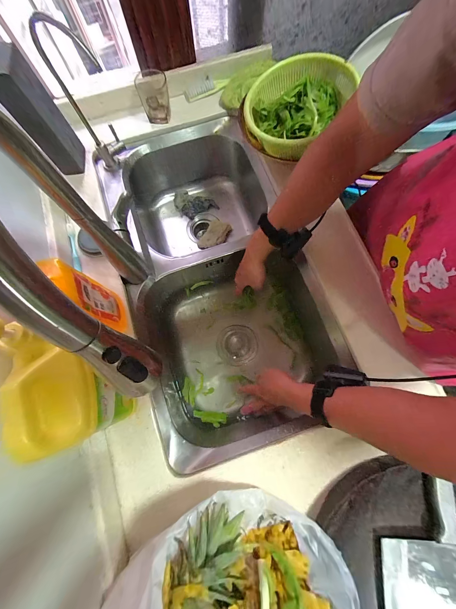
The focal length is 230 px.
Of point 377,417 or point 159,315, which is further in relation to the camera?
point 159,315

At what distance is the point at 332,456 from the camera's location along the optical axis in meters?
0.397

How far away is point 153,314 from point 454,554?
66.0cm

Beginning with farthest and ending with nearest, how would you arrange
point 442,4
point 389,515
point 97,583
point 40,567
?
point 389,515 → point 97,583 → point 40,567 → point 442,4

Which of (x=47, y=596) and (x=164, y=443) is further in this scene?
(x=164, y=443)

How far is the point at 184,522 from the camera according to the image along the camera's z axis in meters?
0.297

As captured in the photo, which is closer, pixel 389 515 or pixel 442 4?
pixel 442 4

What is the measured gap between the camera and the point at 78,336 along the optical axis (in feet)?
0.496

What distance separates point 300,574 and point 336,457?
0.160m

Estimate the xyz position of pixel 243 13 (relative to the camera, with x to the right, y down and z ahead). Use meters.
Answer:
(0.036, -0.667, 0.536)

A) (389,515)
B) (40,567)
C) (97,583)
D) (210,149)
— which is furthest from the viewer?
(210,149)

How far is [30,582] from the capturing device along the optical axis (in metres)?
0.240

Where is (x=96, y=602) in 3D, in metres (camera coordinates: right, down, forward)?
(-0.169, 0.383, 0.300)

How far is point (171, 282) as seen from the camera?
0.597 meters

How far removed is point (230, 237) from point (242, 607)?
751 millimetres

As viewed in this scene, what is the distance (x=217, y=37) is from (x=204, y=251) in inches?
20.26

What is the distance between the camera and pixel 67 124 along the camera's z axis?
1.649ft

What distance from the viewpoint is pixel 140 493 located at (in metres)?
0.384

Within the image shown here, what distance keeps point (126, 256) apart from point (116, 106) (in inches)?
16.97

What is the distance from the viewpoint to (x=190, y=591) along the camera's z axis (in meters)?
0.248

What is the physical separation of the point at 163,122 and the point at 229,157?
0.199 metres

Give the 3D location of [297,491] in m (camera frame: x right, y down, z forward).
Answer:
(0.114, 0.309, 0.385)

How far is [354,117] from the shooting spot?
294 mm
